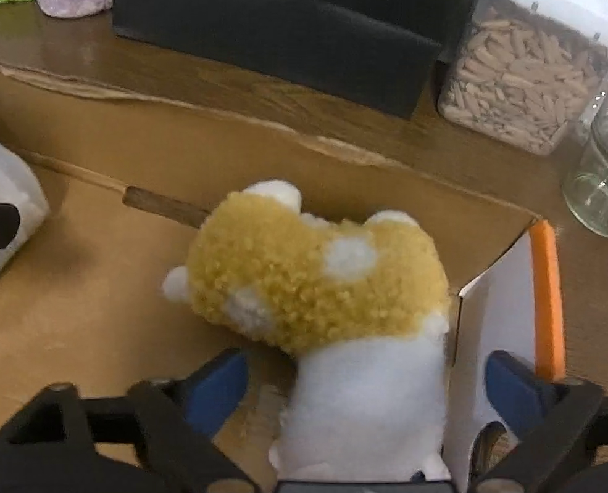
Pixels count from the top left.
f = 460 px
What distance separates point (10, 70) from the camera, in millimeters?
approx. 191 mm
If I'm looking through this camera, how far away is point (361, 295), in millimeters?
approx. 155 mm
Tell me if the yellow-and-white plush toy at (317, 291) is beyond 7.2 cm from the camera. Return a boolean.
true
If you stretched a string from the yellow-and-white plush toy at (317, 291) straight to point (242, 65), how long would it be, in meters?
approx. 0.226 m
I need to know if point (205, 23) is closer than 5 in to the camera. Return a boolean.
false
